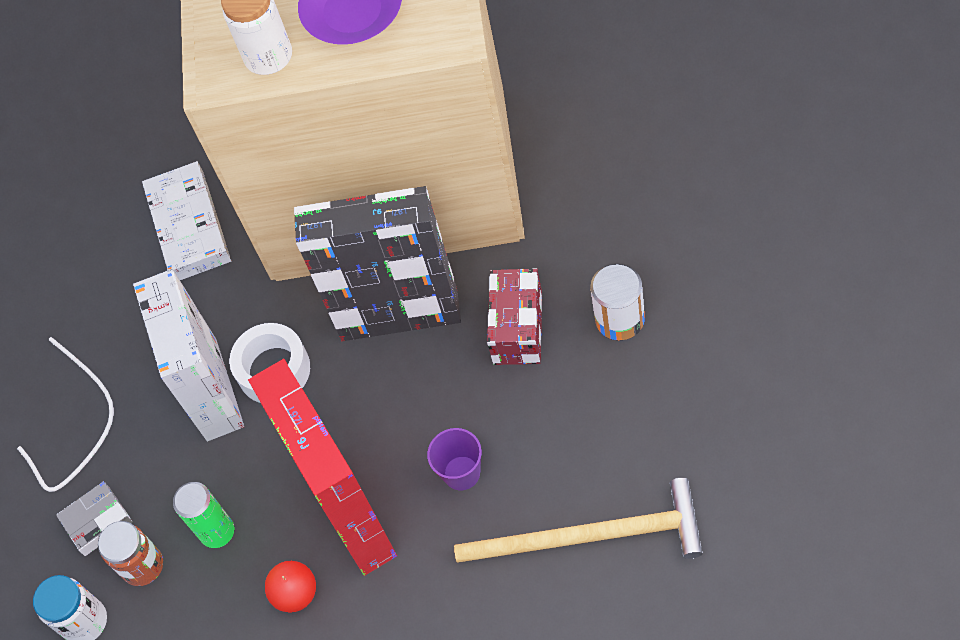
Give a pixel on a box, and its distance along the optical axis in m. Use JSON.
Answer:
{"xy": [515, 317], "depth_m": 2.316}

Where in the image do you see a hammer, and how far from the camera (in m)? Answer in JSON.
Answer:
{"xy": [599, 531], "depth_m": 2.203}

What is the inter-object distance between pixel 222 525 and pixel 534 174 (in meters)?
0.741

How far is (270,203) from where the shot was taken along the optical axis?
229.2 cm

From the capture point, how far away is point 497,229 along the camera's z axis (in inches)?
95.49

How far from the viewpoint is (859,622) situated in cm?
212.3

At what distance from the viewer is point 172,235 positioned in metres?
2.510

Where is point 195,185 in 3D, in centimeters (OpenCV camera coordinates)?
(-45.7, -21.6, 254.9)

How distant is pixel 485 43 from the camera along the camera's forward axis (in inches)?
82.23

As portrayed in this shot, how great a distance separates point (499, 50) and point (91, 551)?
104.0 centimetres

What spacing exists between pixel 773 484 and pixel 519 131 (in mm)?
719

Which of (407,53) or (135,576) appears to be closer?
(407,53)

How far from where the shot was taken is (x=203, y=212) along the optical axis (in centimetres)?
252.3

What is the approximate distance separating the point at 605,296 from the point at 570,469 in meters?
0.254

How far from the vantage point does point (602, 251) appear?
2436 millimetres

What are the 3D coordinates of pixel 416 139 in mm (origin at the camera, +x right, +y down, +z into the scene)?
(-88, -250, 2192)

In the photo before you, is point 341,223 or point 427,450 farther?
point 427,450

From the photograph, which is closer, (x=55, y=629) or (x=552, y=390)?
(x=55, y=629)

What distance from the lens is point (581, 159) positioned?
2517 mm
